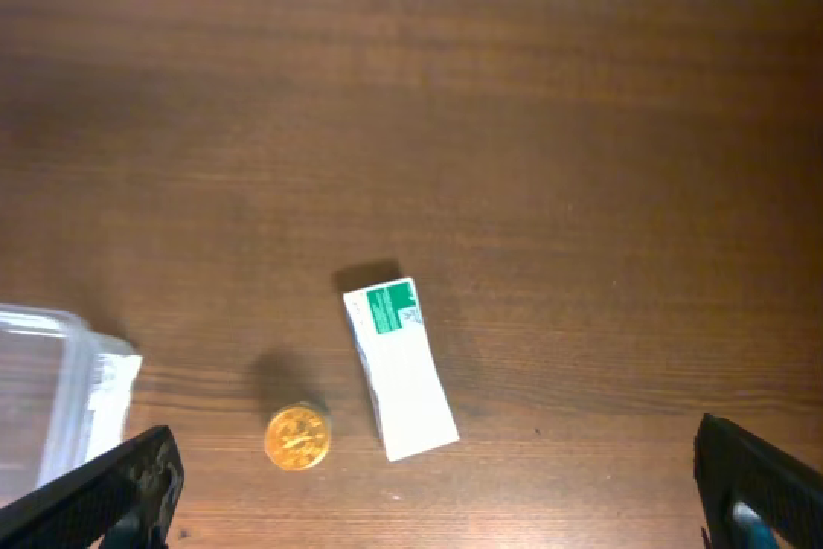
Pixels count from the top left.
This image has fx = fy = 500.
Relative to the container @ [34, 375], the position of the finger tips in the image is lower.
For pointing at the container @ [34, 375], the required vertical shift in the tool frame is down.
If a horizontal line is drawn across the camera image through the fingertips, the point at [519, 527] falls below it.
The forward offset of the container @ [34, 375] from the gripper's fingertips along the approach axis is 0.208 m.
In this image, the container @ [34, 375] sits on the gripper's left.
